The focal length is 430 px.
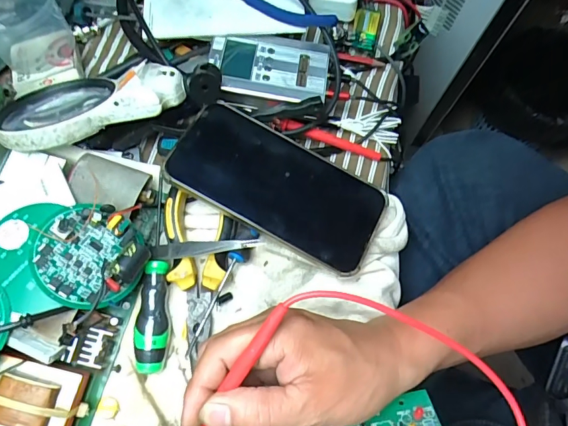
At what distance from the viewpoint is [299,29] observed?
0.37 meters

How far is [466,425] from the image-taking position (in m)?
0.42

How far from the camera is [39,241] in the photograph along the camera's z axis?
278mm

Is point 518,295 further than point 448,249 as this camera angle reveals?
No

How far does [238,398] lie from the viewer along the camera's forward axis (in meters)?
0.23

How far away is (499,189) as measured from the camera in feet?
1.27

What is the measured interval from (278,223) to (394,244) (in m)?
0.10

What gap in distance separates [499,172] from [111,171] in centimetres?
33.6

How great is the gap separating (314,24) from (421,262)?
0.23 m

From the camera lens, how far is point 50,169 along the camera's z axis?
30.9 centimetres

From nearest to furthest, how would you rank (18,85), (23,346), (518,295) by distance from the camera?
(23,346) < (518,295) < (18,85)

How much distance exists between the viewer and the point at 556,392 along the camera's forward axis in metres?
0.34

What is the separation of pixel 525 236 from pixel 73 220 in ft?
1.10

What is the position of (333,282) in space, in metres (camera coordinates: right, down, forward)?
(0.038, 0.053, 0.329)

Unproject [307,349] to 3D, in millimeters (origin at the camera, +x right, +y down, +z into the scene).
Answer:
(13, 78, 244)

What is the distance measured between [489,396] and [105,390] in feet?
1.28

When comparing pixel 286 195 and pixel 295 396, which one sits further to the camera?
pixel 286 195

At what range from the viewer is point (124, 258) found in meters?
0.29

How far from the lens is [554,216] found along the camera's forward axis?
343 mm

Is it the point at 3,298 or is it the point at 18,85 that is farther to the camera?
the point at 18,85

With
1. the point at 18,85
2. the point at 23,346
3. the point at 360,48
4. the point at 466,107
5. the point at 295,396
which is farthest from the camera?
the point at 466,107

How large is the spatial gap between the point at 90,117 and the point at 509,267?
0.33 metres

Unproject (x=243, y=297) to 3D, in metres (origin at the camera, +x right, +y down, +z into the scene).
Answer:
(-0.031, 0.064, 0.327)
